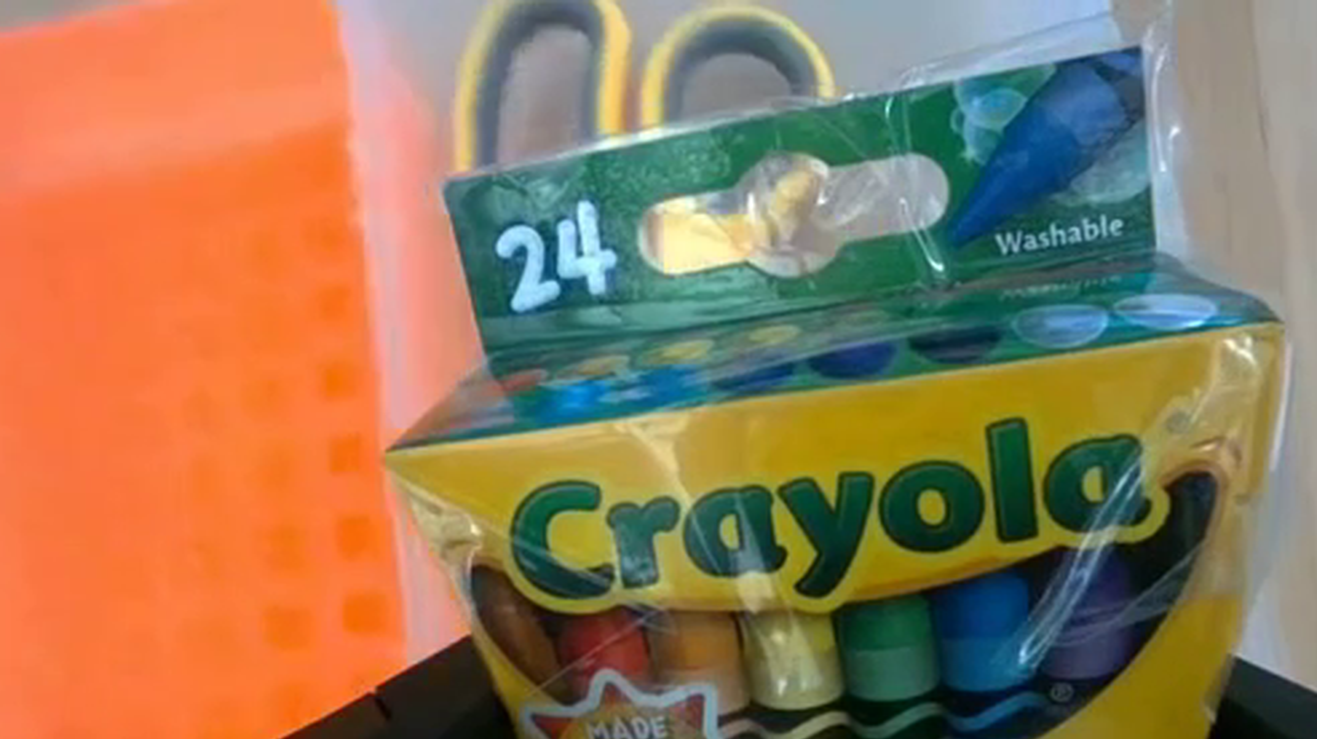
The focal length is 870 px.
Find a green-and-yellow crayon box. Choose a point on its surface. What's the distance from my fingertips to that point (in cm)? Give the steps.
Where the fingertips would meet: pixel (837, 642), depth ≈ 11.0 cm
Green-and-yellow crayon box: pixel (836, 477), depth ≈ 6.8 cm
Ahead = object depth - fingertip depth = 6.8 - 11.0 = -4.2 cm
Right of the fingertips ≈ -0.4 cm
Down from the fingertips ≈ -2.0 cm
Total distance = sqrt(ahead^2 + right^2 + down^2) = sqrt((-4.2)^2 + (-0.4)^2 + (-2.0)^2) = 4.7 cm
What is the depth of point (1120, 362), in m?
0.064
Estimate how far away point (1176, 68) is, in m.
0.178
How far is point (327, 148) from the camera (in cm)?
19.6
